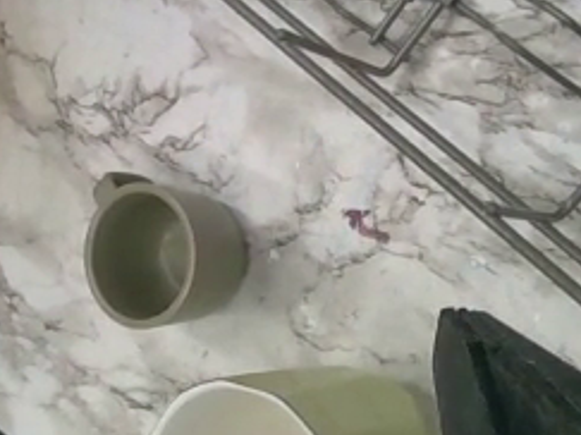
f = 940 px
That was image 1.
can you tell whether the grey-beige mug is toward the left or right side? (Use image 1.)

Left.

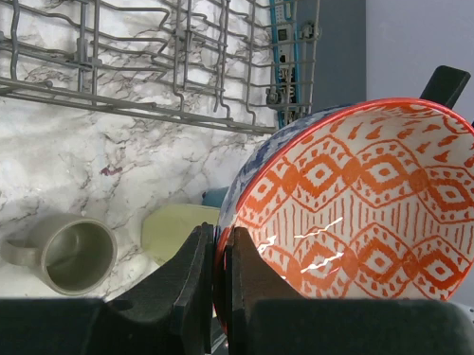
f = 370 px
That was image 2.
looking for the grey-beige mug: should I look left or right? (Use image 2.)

Left.

